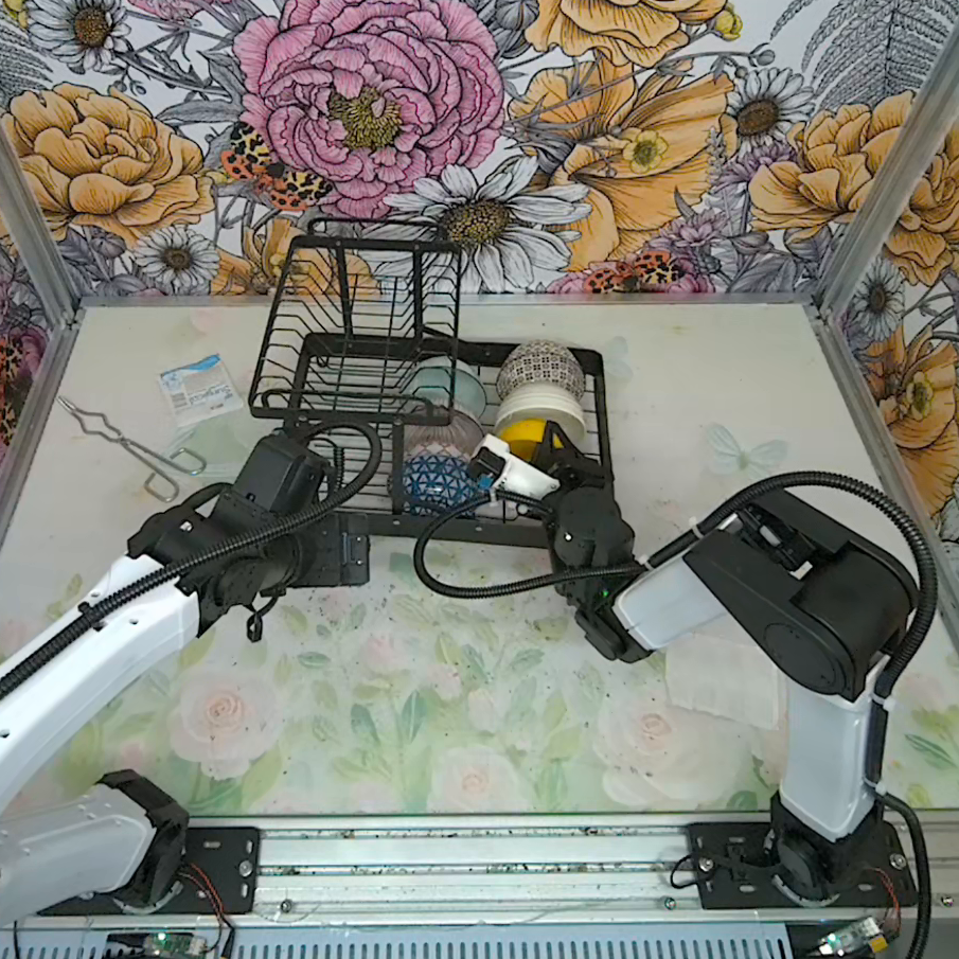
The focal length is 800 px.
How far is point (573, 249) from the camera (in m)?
1.215
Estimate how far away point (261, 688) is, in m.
0.869
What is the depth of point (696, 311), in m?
1.253
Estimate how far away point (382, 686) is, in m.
0.866
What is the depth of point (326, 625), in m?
0.909
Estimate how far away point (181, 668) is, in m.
0.880
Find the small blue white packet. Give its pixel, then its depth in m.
(197, 390), 1.120 m
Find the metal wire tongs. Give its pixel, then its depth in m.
(183, 458), 1.058 m
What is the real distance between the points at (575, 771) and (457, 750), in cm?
12.1
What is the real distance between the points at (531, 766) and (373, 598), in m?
0.245
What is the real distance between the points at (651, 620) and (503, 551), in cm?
28.0
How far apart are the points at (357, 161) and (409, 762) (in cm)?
73.9
